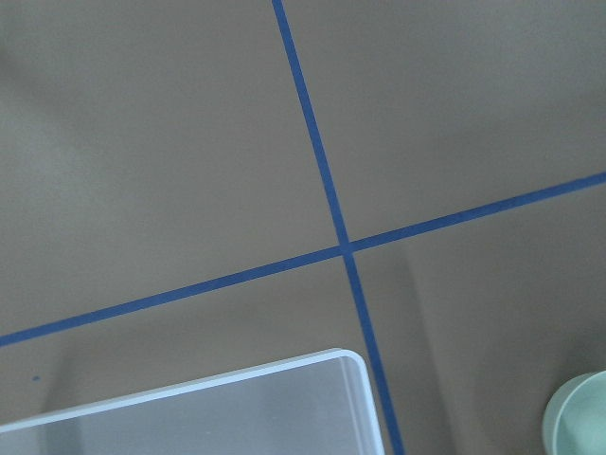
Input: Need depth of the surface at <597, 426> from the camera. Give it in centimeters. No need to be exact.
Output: Somewhere near 38 cm.
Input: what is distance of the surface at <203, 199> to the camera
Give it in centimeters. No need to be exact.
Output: The camera is 44 cm from the surface at <203, 199>.
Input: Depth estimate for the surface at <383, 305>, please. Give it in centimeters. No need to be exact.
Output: About 41 cm.
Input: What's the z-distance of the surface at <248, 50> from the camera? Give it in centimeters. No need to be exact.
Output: Roughly 45 cm.
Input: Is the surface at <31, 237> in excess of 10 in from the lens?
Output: Yes.
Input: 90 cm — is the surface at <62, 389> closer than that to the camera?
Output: Yes.
